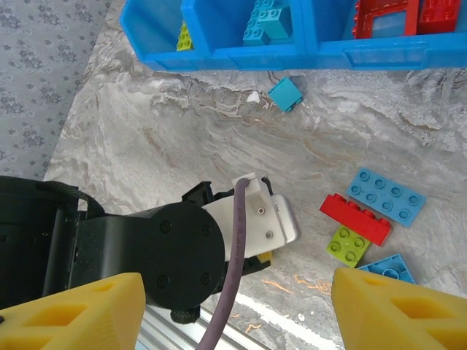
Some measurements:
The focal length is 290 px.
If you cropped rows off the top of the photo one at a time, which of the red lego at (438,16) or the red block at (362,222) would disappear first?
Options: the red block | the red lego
the red lego
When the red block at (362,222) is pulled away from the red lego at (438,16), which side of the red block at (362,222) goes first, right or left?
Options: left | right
left
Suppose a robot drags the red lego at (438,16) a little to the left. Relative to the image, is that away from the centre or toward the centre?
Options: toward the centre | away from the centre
toward the centre
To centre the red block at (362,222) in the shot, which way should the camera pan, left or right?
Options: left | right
right
